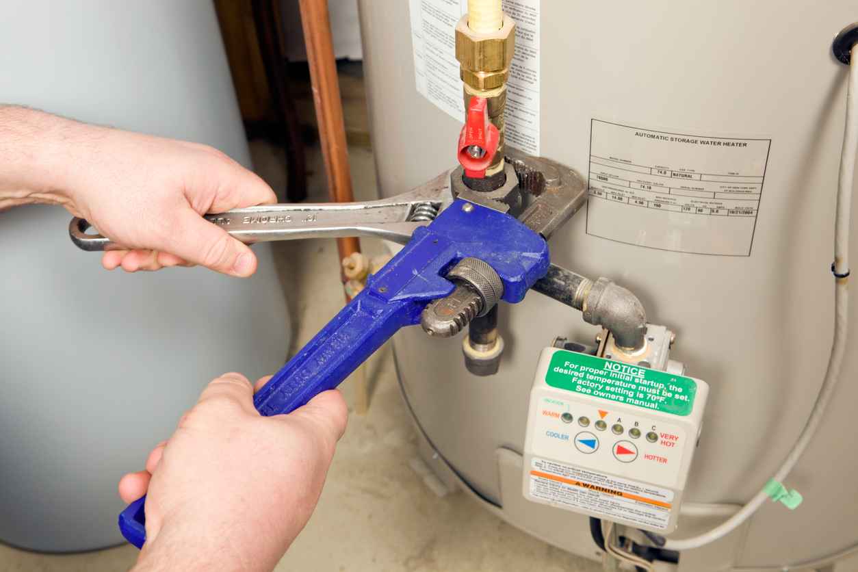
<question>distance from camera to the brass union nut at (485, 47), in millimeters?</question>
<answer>The camera is 743 mm from the brass union nut at (485, 47).</answer>
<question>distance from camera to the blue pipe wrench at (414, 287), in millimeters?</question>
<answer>The camera is 778 mm from the blue pipe wrench at (414, 287).</answer>
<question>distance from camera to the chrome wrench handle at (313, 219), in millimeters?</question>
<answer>The camera is 854 mm from the chrome wrench handle at (313, 219).</answer>
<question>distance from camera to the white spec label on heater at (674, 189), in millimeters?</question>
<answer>The camera is 790 mm from the white spec label on heater at (674, 189).</answer>
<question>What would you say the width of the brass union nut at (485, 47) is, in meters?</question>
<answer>The brass union nut at (485, 47): about 0.036 m.</answer>
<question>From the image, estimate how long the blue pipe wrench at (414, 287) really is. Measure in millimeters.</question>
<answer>360 mm end to end.</answer>
